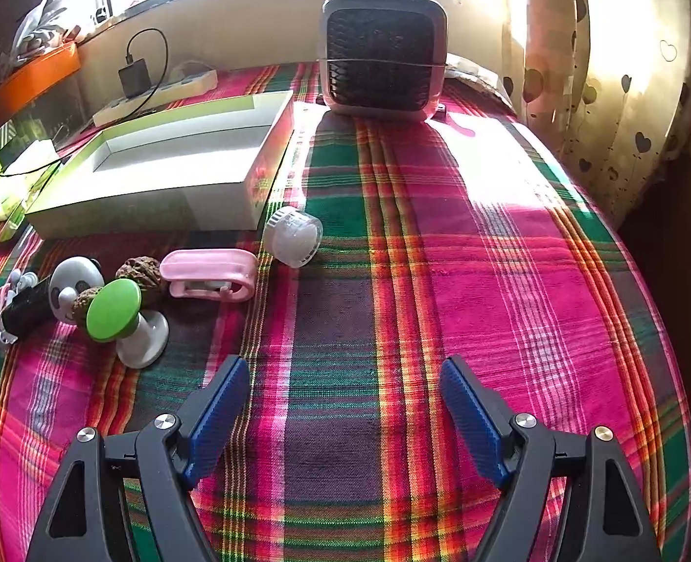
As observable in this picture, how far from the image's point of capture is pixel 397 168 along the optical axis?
21.1cm

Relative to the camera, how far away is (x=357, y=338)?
0.13 m

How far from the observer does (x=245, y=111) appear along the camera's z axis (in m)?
0.24

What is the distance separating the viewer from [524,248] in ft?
0.54

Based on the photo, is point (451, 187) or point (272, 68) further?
point (272, 68)

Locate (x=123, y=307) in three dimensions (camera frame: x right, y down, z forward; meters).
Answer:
(-0.096, 0.012, 0.104)

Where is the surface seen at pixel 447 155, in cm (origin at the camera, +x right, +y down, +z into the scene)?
(8.6, -10.6, 23.0)

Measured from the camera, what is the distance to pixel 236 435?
103 mm

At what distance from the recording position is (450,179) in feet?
0.68

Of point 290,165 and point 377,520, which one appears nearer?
point 377,520

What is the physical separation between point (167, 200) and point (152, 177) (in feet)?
0.33

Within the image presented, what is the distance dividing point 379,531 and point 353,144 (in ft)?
0.84

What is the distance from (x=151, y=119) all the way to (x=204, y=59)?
327 mm

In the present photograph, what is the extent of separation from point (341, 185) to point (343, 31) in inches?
6.04

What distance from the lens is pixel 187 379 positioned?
0.384 feet

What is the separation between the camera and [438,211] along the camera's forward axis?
0.18m

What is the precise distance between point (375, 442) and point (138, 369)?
115mm

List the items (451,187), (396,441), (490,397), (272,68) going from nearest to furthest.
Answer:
(490,397) < (396,441) < (451,187) < (272,68)

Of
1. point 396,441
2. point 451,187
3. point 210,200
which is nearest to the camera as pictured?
point 396,441

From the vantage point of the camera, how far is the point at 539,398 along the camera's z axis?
0.11 m

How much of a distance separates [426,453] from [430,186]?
0.17 metres

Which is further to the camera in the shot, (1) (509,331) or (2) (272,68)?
(2) (272,68)

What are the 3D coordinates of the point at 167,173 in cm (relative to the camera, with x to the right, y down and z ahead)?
(-15.3, -9.3, 21.6)
